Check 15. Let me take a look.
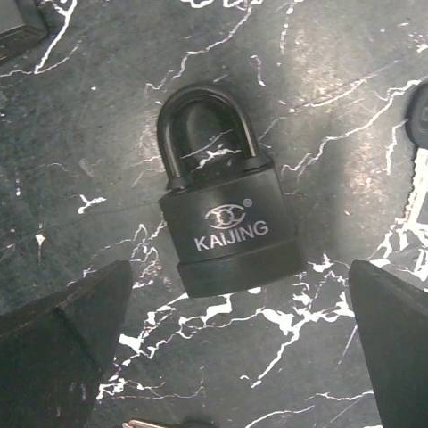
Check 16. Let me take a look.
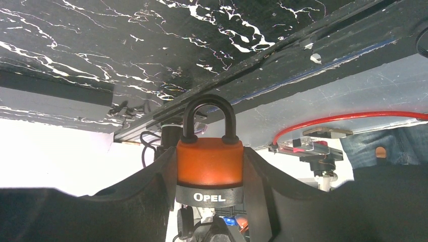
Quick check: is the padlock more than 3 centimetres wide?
Yes.
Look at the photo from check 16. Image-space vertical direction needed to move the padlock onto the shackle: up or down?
up
